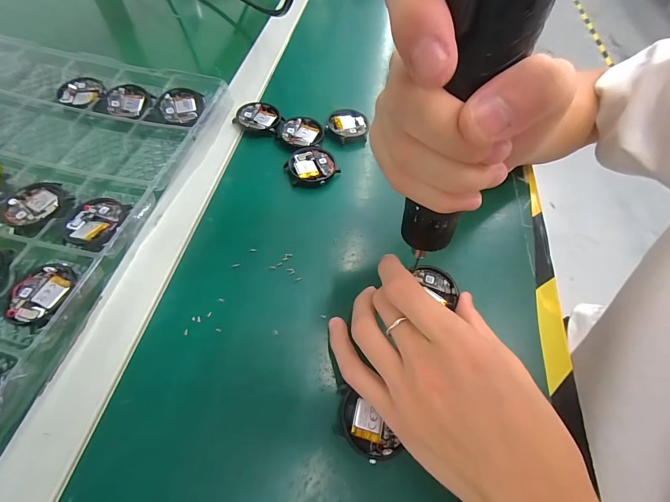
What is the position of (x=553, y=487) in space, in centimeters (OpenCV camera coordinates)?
(9.7, 10.5, 13.5)

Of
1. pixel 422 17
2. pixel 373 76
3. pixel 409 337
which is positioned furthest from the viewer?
pixel 373 76

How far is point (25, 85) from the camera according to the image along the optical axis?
0.34m

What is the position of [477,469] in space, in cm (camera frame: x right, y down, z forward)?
(6.8, 10.4, 14.5)

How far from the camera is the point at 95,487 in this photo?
16.8 centimetres

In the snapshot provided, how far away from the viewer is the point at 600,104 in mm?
289

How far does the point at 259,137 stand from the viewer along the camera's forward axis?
0.32 meters

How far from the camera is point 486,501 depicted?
145mm

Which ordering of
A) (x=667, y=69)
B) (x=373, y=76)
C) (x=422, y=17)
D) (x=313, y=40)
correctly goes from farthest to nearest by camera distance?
(x=373, y=76) → (x=313, y=40) → (x=667, y=69) → (x=422, y=17)

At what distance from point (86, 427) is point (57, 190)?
0.653 ft

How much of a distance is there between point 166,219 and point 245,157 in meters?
0.10

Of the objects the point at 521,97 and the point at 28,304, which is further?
the point at 28,304

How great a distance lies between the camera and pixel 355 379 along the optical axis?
180mm

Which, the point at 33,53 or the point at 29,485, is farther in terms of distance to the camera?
the point at 33,53

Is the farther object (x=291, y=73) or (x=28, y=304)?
(x=291, y=73)

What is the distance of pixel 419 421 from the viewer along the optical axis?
15.6cm

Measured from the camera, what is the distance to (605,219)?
1.28 m

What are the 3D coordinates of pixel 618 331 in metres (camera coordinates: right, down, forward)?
(0.250, 0.071, 0.269)

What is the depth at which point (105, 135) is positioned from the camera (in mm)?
305

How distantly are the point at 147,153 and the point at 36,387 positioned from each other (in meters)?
0.20

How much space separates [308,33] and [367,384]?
0.67 meters

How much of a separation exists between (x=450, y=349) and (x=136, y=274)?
0.22m

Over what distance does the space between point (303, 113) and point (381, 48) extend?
9.01 inches
